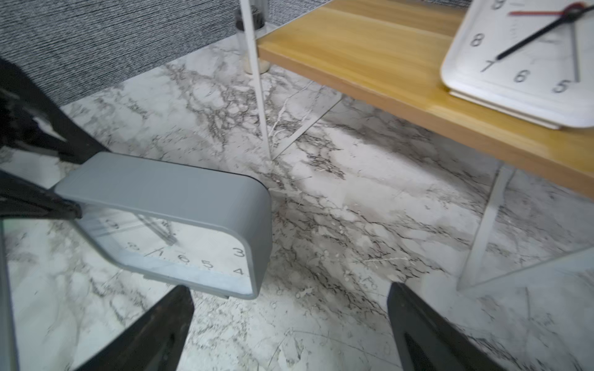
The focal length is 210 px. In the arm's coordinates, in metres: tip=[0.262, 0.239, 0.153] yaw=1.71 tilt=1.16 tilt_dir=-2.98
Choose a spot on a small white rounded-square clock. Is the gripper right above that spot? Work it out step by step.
Small white rounded-square clock: pixel (518, 65)
Where the gripper would land: (295, 335)
Gap right in the image ≈ 0.134 m
Gap up in the image ≈ 0.104 m
Image right, in the arm's axes = (cos(yaw), sin(yaw)) = (cos(1.71), sin(1.71)) = (-0.139, 0.990)
Image up, in the arm's axes = (-sin(yaw), cos(yaw)) = (-0.990, -0.139)
Move = gap right · image right + gap up · image up = 0.134 · (-0.139, 0.990) + 0.104 · (-0.990, -0.139) = (-0.122, 0.118) m
Goal = tip + move = (0.262, 0.239) + (-0.122, 0.118) = (0.140, 0.357) m
Length of the move = √((-0.122)² + 0.118²) = 0.170 m
Lined up (within 0.02 m)? 0.170 ≥ 0.02, so no
